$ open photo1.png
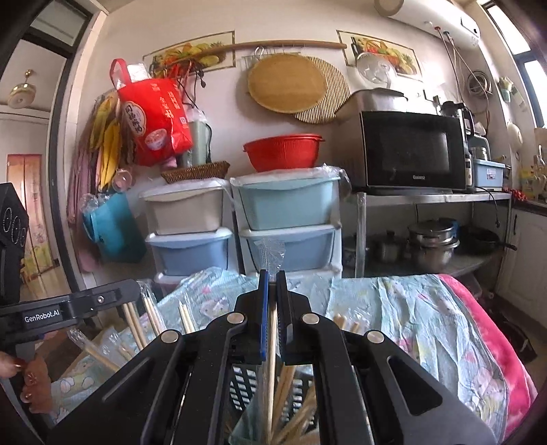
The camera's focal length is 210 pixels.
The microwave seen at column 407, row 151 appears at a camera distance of fifty-four centimetres.
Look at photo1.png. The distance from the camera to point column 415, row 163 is fifty-four centimetres.
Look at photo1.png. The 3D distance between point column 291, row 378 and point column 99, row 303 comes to sixteen centimetres.
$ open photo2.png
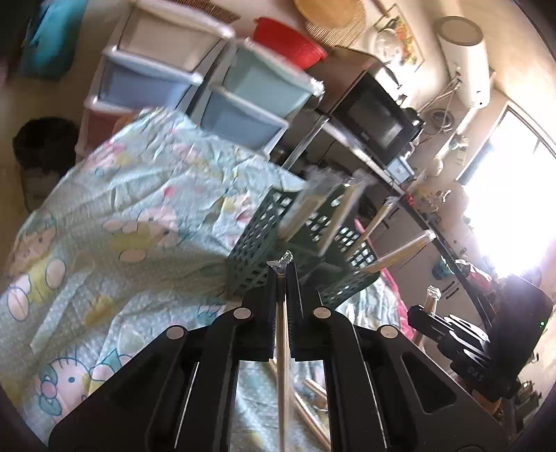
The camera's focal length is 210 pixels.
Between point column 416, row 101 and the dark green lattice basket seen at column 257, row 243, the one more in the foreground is the dark green lattice basket seen at column 257, row 243.
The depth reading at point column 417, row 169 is one hundred forty-five centimetres.
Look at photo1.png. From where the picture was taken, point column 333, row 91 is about eighty-four centimetres away.
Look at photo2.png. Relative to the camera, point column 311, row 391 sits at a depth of nineteen centimetres.
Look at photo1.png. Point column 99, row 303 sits eleven centimetres from the camera.
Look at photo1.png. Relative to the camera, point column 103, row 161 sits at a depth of seventy-nine centimetres.
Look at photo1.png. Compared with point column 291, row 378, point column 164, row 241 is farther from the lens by fifty-two centimetres.
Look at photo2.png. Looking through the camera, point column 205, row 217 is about thirty-one centimetres away.
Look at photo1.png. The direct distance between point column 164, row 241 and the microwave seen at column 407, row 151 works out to eighty-six centimetres.
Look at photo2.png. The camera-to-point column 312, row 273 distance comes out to twenty-four centimetres.
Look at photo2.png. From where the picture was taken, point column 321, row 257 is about twenty-one centimetres away.
